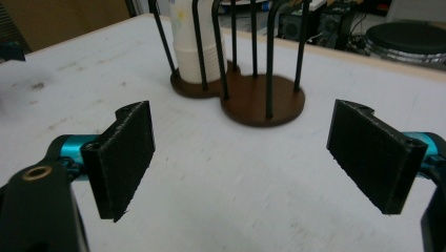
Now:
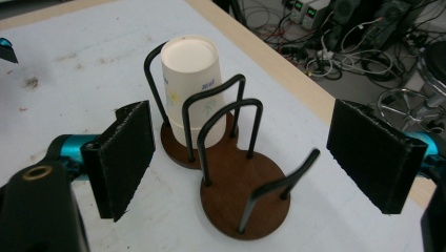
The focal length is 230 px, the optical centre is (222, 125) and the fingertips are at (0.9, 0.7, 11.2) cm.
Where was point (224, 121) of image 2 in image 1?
[225, 64]
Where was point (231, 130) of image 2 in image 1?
[233, 67]
